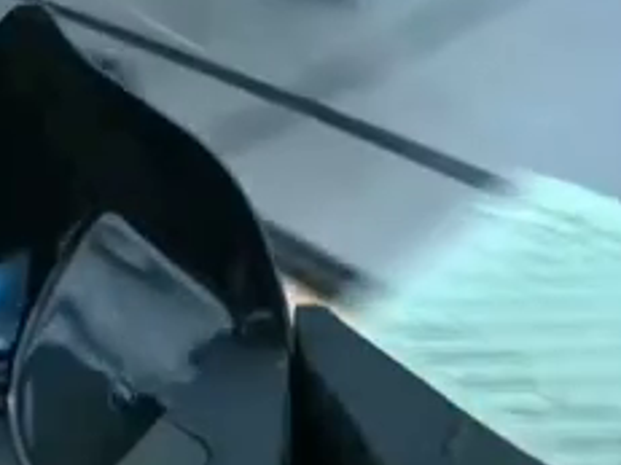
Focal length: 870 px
Camera-to-surface at (461,267) range? -> 316 millimeters
Quick check: how far is the surface at (557,146) from the glossy black plate at (33,135)? -> 2188 millimeters
What's the distance to the glossy black plate at (33,135) from the camera position? -> 120 millimeters
how about the surface at (49,415), is it farther than 61 millimeters from the camera -> yes
